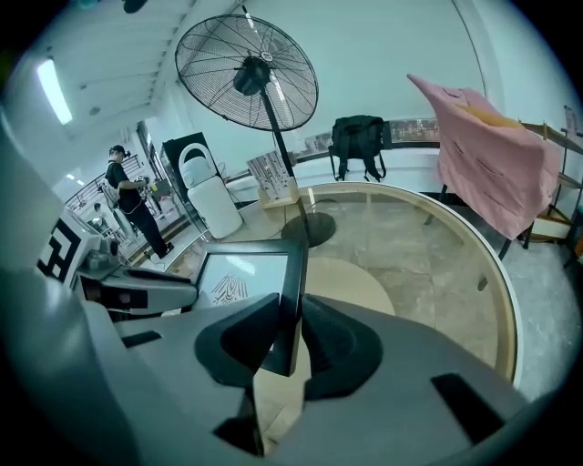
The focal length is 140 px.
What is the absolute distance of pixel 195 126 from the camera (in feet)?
5.616

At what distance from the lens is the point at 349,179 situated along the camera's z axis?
101.4 cm

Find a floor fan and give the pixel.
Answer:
(248,73)

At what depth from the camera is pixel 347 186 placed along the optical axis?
0.342 m

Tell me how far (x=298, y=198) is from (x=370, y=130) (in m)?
0.876

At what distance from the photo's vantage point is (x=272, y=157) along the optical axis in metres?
0.286

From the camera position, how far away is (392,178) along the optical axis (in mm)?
855

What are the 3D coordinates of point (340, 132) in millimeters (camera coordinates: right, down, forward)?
(355, -719, 866)

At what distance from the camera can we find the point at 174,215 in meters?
2.465

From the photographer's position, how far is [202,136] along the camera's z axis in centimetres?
101.0

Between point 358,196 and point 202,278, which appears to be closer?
point 202,278

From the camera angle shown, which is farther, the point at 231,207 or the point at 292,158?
the point at 292,158

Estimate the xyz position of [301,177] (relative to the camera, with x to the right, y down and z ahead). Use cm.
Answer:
(9.1, -49.2, 124.3)

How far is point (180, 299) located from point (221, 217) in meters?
0.210

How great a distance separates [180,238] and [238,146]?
182.8 cm

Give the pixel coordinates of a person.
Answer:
[127,196]

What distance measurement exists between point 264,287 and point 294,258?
3.7cm

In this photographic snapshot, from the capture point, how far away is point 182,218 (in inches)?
96.96

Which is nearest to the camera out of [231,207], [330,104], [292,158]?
[231,207]
